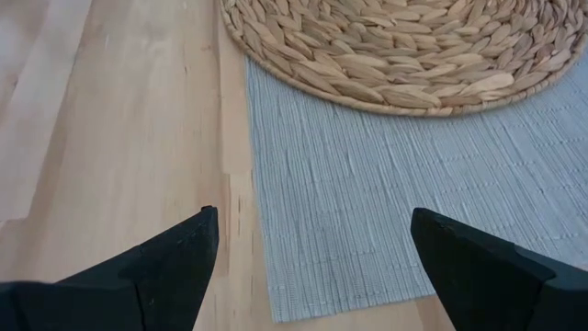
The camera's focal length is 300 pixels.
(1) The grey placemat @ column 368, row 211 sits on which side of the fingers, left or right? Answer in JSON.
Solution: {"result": "right"}
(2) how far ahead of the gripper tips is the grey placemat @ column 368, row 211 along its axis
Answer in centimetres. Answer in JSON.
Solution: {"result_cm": 8.5}
